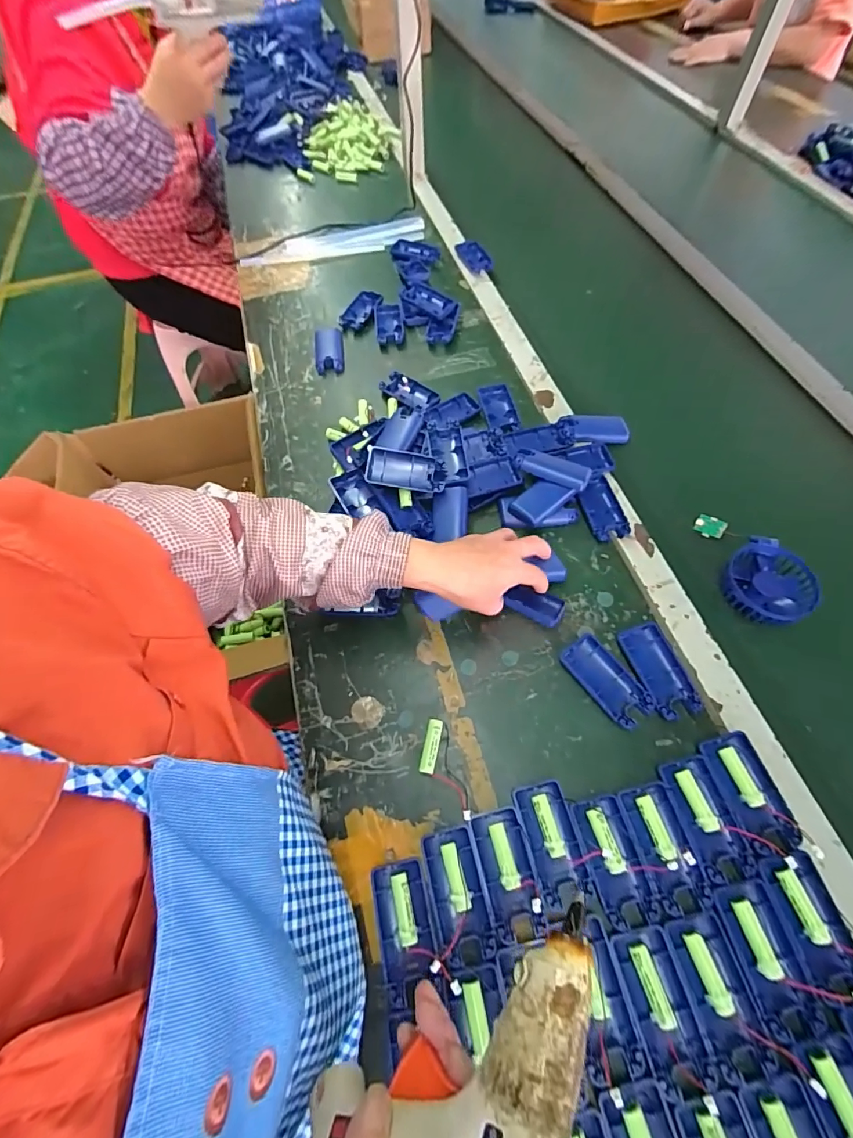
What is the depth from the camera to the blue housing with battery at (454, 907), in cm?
37.6
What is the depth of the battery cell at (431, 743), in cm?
44.0
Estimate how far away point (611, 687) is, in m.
0.453
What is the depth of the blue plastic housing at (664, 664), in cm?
46.1
